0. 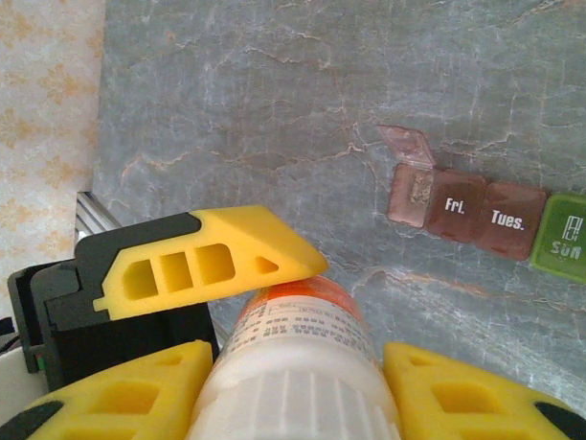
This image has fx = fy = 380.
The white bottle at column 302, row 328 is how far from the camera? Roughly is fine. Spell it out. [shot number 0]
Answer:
Seventy-six millimetres.
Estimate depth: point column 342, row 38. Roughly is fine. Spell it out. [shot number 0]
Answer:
Two hundred seventy-four millimetres.
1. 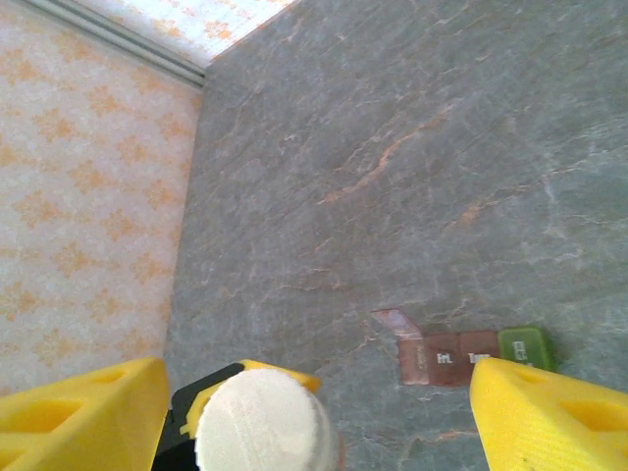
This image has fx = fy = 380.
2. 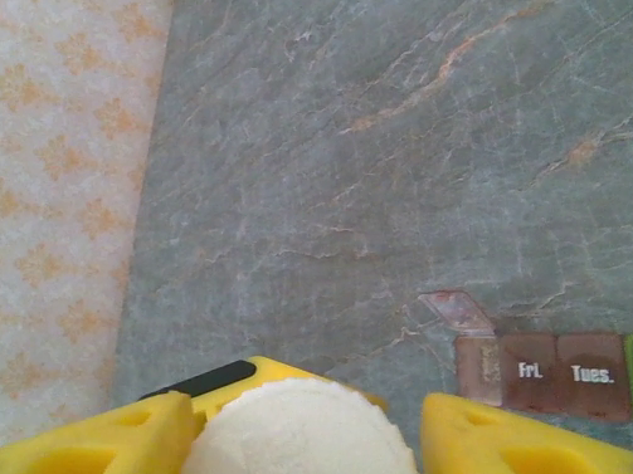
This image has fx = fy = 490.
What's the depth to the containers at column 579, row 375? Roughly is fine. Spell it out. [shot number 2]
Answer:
Two hundred thirty-one millimetres.
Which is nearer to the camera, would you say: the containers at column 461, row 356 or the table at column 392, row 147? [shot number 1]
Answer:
The containers.
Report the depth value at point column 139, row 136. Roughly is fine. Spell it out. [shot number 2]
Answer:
Seven hundred five millimetres.
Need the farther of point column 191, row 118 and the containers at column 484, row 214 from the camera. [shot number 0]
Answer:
Point column 191, row 118.
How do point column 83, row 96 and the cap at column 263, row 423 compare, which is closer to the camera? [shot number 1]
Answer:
The cap at column 263, row 423.
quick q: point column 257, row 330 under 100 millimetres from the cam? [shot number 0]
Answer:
Yes.
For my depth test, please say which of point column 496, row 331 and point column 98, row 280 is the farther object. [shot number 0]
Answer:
Point column 496, row 331.
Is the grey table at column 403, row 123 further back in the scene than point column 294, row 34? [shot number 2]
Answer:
No.
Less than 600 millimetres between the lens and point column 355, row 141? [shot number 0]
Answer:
Yes.
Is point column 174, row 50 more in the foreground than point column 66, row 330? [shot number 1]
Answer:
No.
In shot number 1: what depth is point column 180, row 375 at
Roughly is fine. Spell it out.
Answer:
Six hundred twenty millimetres.
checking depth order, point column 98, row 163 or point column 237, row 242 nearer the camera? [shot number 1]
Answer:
Point column 237, row 242.
